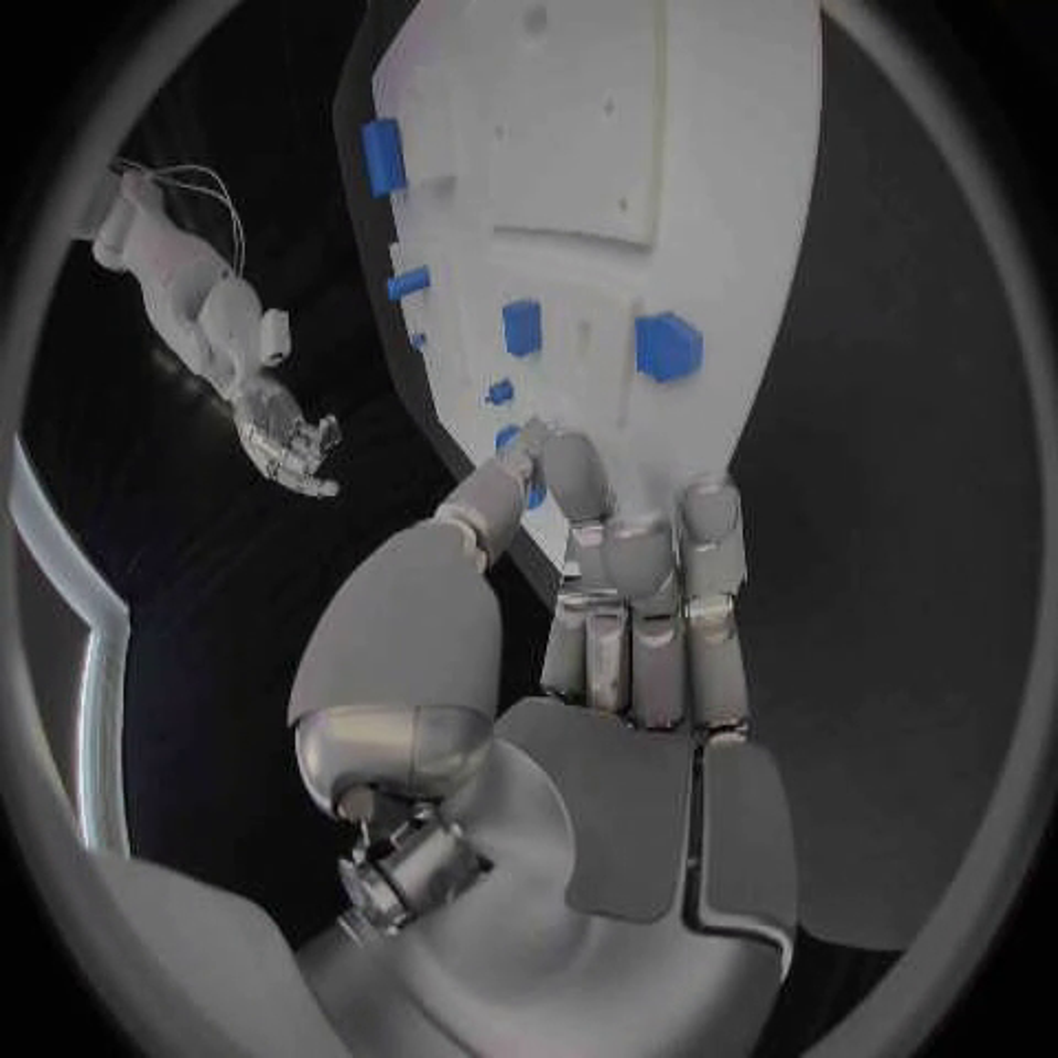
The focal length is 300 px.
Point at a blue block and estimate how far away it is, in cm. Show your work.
Pixel: (666, 347)
Opposite edges: (668, 314), (668, 380)
Size in the image = 380 − 314 = 66 px
Actual size ≈ 2.0 cm
Depth = focal length × actual size ÷ size in the image = 300 × 2.0 ÷ 66 = 9.1 cm
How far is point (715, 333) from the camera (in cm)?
8.5
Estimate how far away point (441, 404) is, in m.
0.369
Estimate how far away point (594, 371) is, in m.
0.136
